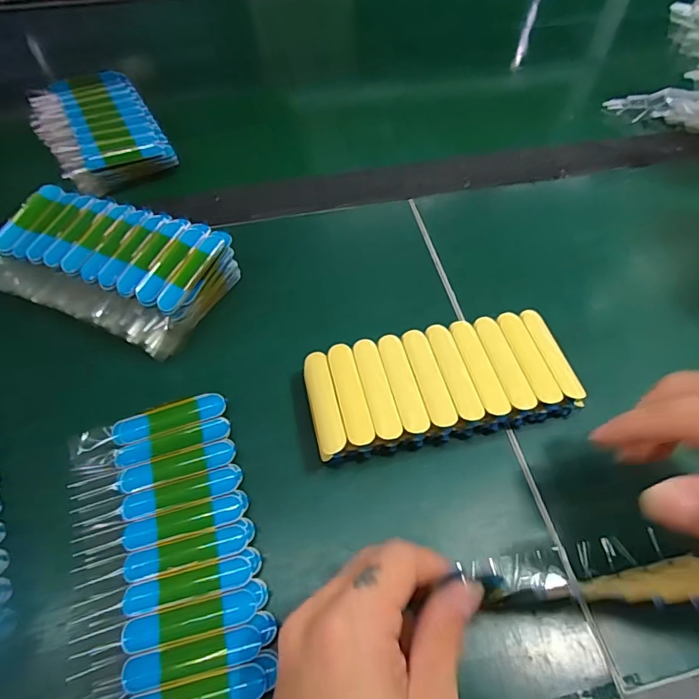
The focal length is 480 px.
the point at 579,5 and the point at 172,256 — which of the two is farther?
the point at 579,5

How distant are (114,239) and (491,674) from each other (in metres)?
0.335

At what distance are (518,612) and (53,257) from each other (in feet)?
1.143

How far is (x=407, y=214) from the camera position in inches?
15.34

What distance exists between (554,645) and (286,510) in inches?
5.78

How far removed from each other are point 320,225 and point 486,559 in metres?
0.265

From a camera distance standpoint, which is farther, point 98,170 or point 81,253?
point 98,170

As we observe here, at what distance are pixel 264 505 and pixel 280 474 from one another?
0.74 inches

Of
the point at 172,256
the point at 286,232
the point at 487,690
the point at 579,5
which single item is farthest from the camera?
the point at 579,5

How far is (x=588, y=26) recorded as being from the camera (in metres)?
1.372

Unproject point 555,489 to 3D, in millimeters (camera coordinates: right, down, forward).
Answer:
(117, 79, 270)

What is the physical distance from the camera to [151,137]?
416mm

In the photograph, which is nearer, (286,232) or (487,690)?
(487,690)

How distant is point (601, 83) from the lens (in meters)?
1.459

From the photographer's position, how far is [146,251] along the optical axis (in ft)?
1.034

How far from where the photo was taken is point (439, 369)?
27.8cm

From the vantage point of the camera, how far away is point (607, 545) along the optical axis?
0.254 m

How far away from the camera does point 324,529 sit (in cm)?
26.1

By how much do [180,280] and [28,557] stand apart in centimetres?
17.6

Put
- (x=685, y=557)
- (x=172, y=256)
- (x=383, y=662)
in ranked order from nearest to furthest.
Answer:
(x=383, y=662)
(x=685, y=557)
(x=172, y=256)

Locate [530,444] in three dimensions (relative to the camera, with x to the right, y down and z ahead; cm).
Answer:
(10.8, 5.6, 28.4)

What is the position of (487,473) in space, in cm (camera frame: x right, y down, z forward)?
(7.9, 7.1, 27.4)

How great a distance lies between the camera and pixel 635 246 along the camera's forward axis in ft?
1.239
